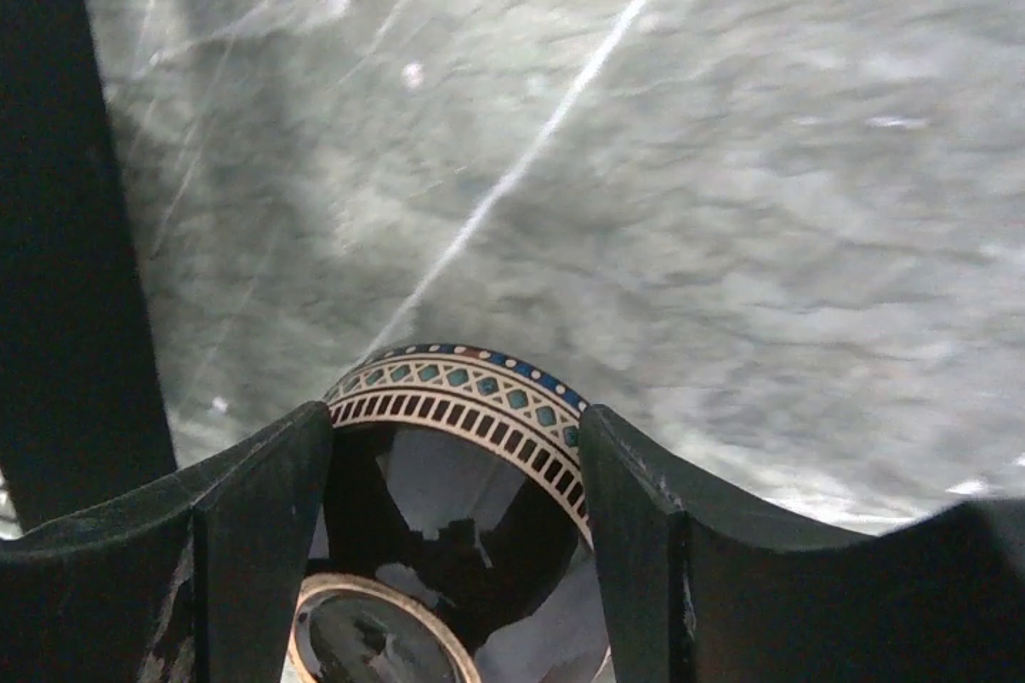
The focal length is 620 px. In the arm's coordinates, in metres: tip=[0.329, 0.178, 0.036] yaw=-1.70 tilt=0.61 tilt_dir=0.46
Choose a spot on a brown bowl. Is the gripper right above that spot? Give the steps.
Brown bowl: at (461, 413)
Where the gripper would land: (454, 416)
Gap right in the picture ~ 0.005 m
Gap up in the picture ~ 0.006 m
Picture right, in the arm's axes = (cos(yaw), sin(yaw)) = (cos(-1.70), sin(-1.70)) = (-0.129, -0.992)
Picture up, in the arm's axes = (-sin(yaw), cos(yaw)) = (0.992, -0.129)
Move = gap right * picture right + gap up * picture up = 0.005 * (-0.129, -0.992) + 0.006 * (0.992, -0.129) = (0.005, -0.006) m
New position = tip + move = (0.329, 0.178) + (0.005, -0.006) = (0.334, 0.172) m
Distance to move = sqrt(0.005**2 + (-0.006)**2) = 0.008 m
Lined up (within 0.02 m)? 0.008 < 0.02, so yes
